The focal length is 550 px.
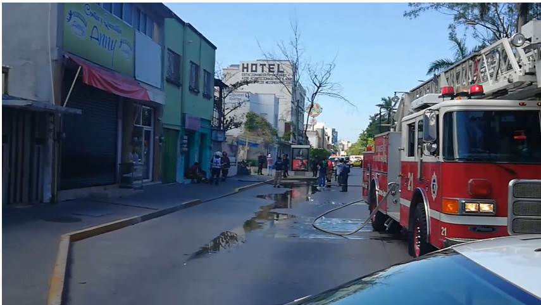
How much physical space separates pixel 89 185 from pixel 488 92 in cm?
1230

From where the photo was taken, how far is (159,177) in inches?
908

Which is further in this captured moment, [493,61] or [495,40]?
[495,40]

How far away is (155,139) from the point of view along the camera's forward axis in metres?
22.5

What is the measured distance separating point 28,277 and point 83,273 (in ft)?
2.84

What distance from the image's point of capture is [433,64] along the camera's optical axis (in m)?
25.6

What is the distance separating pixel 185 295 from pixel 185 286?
0.43 m

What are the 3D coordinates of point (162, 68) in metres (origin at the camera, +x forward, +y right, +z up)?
(22.50, -4.43, 3.45)

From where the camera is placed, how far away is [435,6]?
2364 cm

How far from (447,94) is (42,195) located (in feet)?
34.1

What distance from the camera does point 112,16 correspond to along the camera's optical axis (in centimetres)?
1717

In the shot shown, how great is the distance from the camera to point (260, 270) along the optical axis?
8.47 meters

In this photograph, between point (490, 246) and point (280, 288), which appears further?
point (280, 288)

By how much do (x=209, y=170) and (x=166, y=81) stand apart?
718 cm

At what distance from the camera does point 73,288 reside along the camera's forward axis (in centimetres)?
701

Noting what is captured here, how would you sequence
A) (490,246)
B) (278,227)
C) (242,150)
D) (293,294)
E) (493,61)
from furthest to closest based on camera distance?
1. (242,150)
2. (278,227)
3. (493,61)
4. (293,294)
5. (490,246)

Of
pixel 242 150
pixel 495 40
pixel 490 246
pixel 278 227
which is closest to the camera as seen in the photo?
pixel 490 246

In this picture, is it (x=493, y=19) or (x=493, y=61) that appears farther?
(x=493, y=19)

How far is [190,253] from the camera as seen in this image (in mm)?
9688

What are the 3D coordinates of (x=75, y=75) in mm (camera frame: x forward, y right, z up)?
(14539, -5160, 2027)

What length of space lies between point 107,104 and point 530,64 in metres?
13.7

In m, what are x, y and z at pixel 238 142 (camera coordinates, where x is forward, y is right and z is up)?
(40.72, -2.39, 0.75)

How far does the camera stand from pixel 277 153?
185 ft
